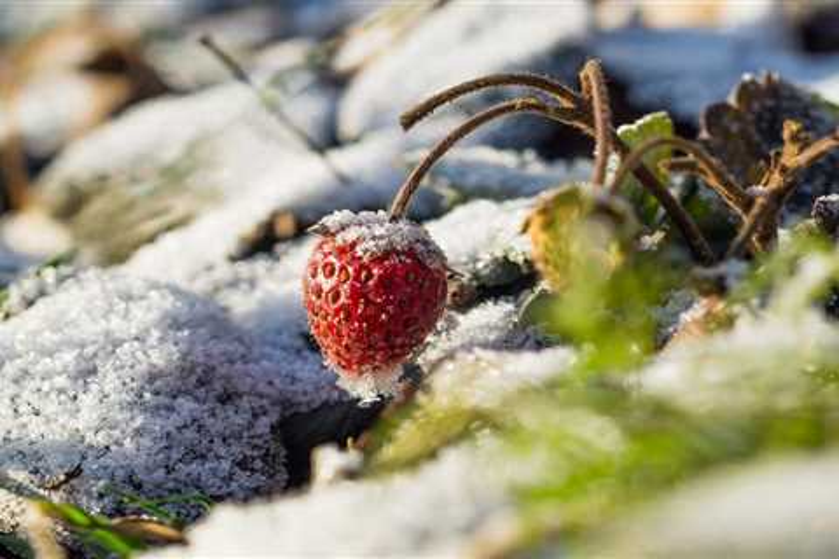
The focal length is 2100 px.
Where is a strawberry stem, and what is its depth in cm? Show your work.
Location: (455, 138)
Edge pixels: (390, 207), (535, 98)
Size in pixels = √((535 - 390)² + (207 - 98)²) = 181 px
Actual size ≈ 2.5 cm
Depth = focal length × actual size / size in pixels = 2100 × 2.5 / 181 = 29.0 cm
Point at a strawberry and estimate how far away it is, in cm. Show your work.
Location: (373, 296)
Edge pixels: (366, 397), (378, 212)
Size in pixels = √((378 - 366)² + (397 - 212)²) = 185 px
Actual size ≈ 2.6 cm
Depth = focal length × actual size / size in pixels = 2100 × 2.6 / 185 = 29.5 cm
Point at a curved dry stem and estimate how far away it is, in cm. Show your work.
Location: (486, 84)
Edge pixels: (399, 117), (568, 88)
Size in pixels = √((568 - 399)² + (117 - 88)²) = 171 px
Actual size ≈ 2.3 cm
Depth = focal length × actual size / size in pixels = 2100 × 2.3 / 171 = 28.2 cm
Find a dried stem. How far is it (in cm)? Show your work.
Location: (556, 112)
Edge pixels: (423, 102), (714, 255)
Size in pixels = √((714 - 423)² + (255 - 102)²) = 329 px
Actual size ≈ 4.4 cm
Depth = focal length × actual size / size in pixels = 2100 × 4.4 / 329 = 28.1 cm
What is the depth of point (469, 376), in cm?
24.6
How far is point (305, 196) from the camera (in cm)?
42.7
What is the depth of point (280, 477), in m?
0.311
